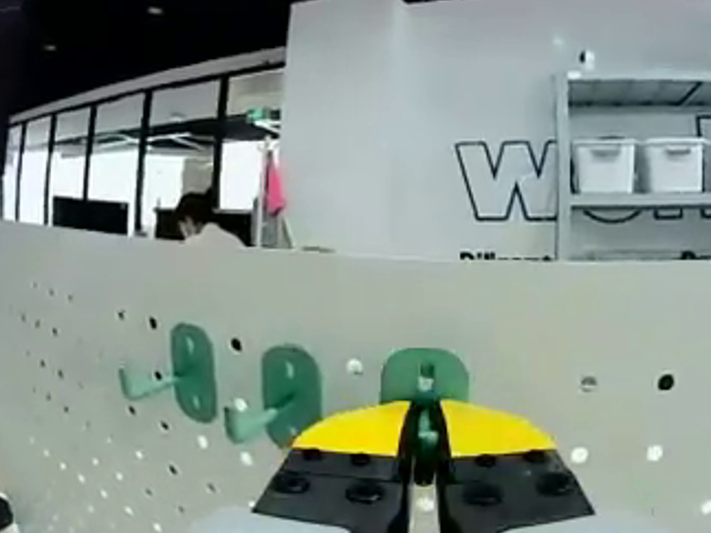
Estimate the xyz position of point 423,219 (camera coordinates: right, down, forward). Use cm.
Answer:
(39.6, -27.3, 268.0)

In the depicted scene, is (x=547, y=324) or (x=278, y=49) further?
(x=278, y=49)

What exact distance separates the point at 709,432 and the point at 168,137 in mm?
4674

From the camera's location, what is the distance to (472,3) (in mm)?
2473

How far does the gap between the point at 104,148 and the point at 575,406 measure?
5426 mm

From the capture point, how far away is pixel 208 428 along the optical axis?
193mm

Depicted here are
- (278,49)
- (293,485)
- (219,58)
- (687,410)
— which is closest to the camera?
(293,485)

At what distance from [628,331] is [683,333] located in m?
0.018

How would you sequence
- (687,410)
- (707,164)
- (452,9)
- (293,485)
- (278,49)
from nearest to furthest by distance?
(293,485) → (687,410) → (707,164) → (452,9) → (278,49)

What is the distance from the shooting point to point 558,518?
0.215ft

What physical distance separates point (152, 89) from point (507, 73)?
138.49 inches

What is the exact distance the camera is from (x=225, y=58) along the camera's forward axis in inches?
145.89

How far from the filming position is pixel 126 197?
4.389 m

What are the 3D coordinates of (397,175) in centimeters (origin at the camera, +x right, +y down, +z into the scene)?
(24.2, -52.9, 266.5)

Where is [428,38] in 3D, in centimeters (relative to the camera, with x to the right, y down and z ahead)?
(42.9, -139.5, 259.7)

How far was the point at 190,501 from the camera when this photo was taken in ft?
0.677

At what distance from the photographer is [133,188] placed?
171.08 inches

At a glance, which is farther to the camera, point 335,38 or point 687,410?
point 335,38

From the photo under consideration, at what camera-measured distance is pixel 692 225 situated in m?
2.034

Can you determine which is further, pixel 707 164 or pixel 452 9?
pixel 452 9

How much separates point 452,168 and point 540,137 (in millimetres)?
539

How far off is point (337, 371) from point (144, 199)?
4.672m

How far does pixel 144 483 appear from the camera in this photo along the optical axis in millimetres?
222
